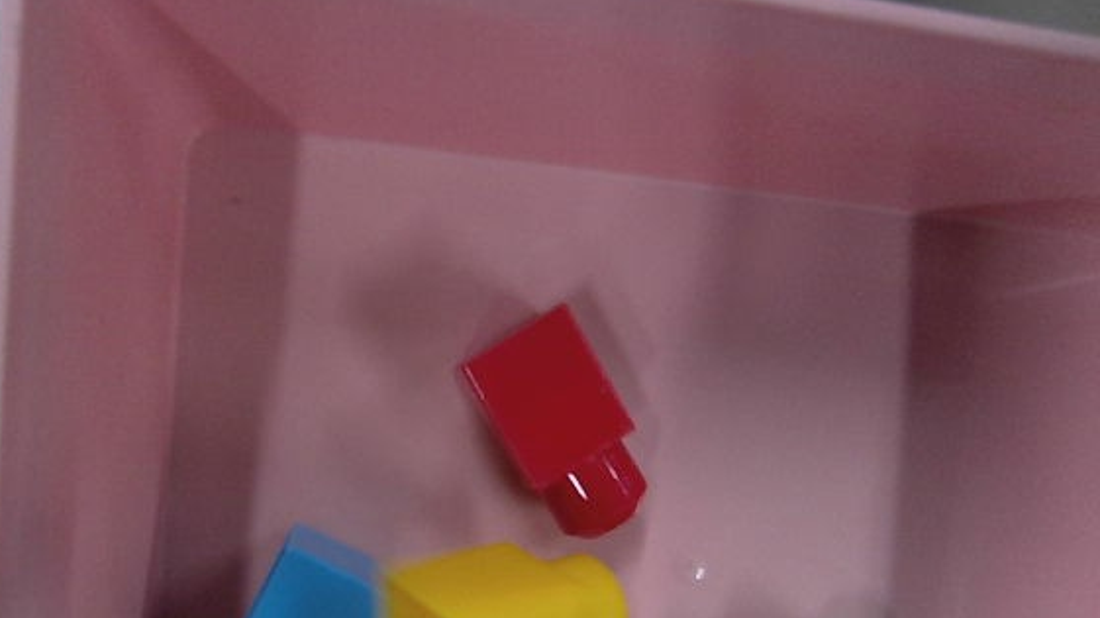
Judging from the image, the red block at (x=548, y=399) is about 5.9 centimeters long.
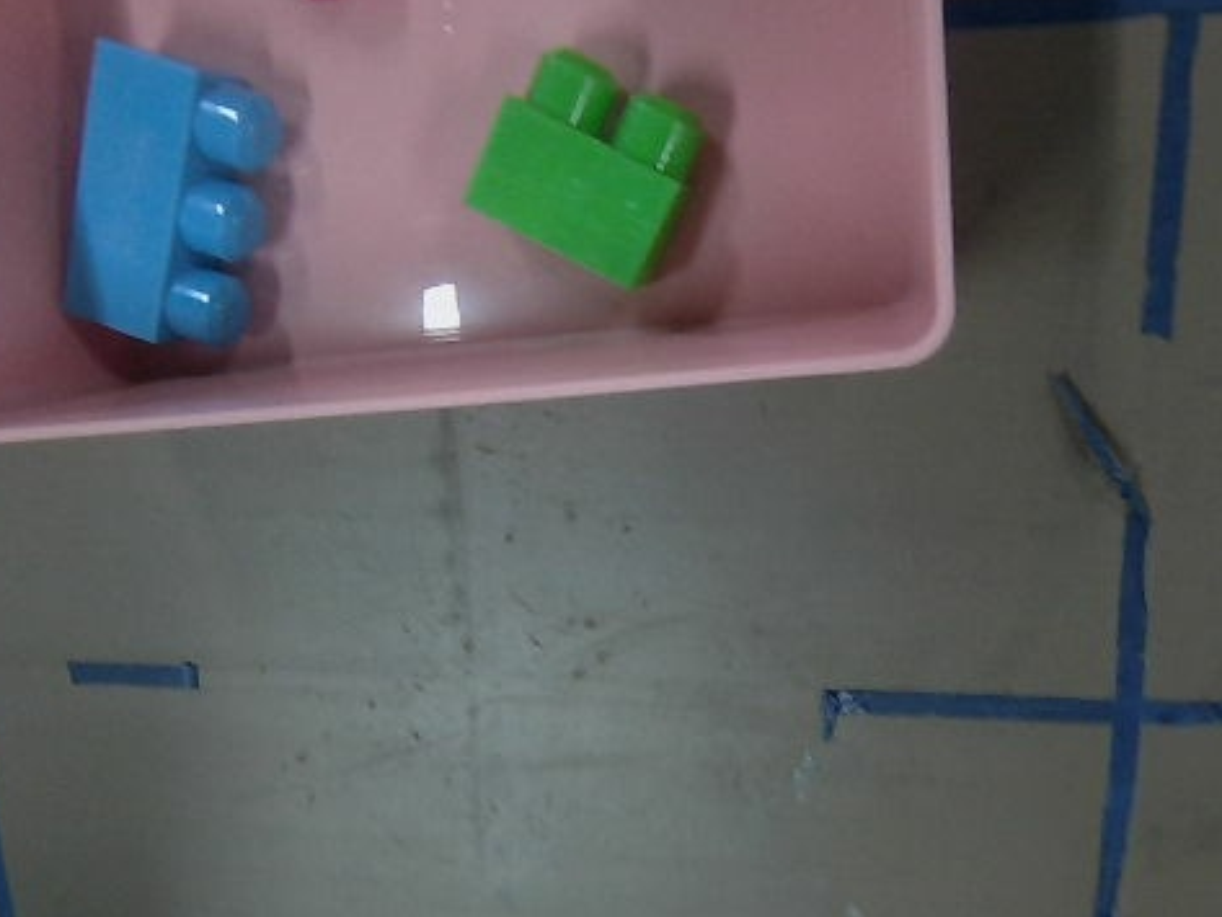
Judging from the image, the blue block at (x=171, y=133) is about 9.4 centimeters long.
